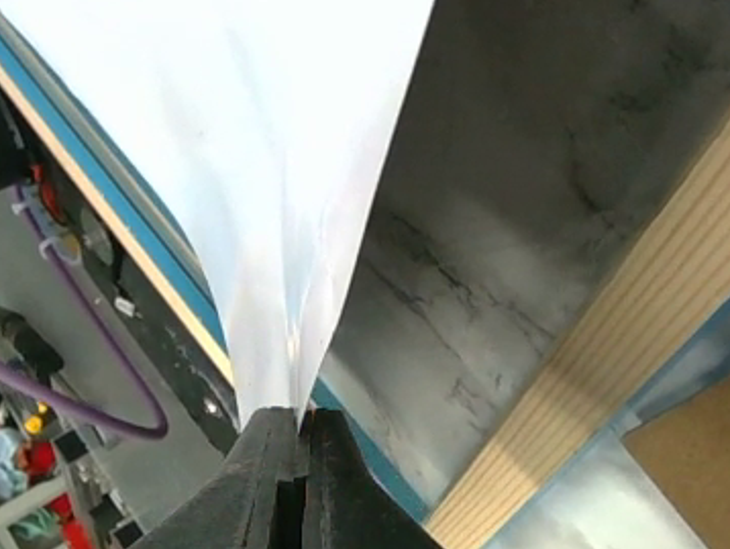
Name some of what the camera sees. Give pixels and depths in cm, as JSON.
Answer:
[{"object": "white sheet", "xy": [253, 27], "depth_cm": 20.0}]

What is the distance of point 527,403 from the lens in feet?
0.512

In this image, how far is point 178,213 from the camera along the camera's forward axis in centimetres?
29.3

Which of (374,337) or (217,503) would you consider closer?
(217,503)

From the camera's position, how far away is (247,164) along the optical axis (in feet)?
0.760

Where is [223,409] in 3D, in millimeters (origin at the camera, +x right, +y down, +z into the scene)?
(-66, 63, 369)

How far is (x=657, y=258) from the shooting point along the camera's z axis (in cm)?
11.7

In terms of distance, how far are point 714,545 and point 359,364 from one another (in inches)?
4.68

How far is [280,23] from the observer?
0.620ft

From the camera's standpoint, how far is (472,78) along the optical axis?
15.8 cm

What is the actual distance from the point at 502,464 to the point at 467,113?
2.93 inches

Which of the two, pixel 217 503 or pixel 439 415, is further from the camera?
pixel 439 415

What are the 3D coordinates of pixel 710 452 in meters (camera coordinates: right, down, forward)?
(0.063, 0.032, 0.145)

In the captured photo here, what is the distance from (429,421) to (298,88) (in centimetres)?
10.0

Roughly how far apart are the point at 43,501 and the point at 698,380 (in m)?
2.012

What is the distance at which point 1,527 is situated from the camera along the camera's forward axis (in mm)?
1867

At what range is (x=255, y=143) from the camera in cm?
22.3

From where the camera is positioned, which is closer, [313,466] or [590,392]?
[313,466]
